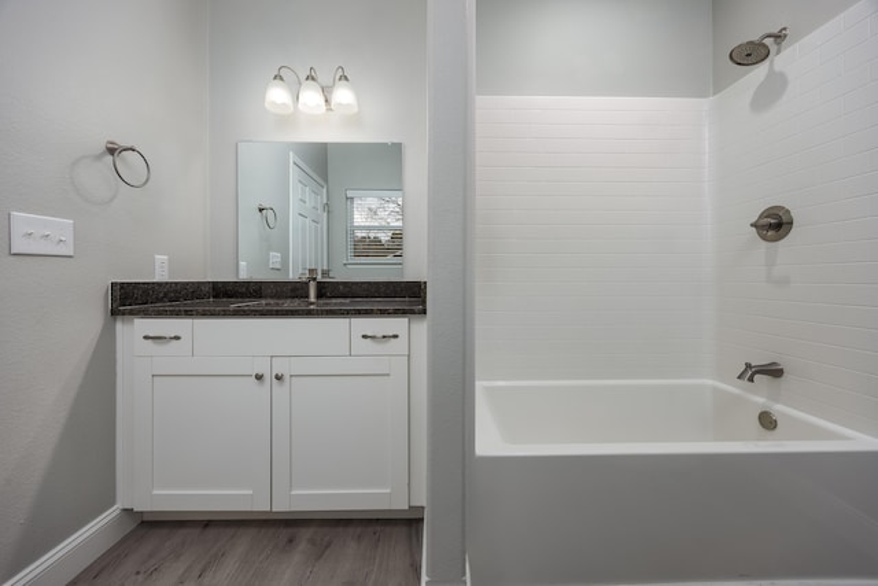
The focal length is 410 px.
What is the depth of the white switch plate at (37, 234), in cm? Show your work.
Opposite edges: (9, 233), (74, 235)
Real span ≈ 20.0 cm
Span in pixels = sqrt((74 - 9)^2 + (235 - 233)^2) = 65 px
Distance from the camera = focal length * real span / span in pixels = 410 * 20.0 / 65 = 126.2 cm
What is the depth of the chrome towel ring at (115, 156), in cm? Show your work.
Opposite edges: (114, 140), (137, 188)
Real span ≈ 20.3 cm
Span in pixels = sqrt((137 - 114)^2 + (188 - 140)^2) = 53 px
Distance from the camera = focal length * real span / span in pixels = 410 * 20.3 / 53 = 157.0 cm
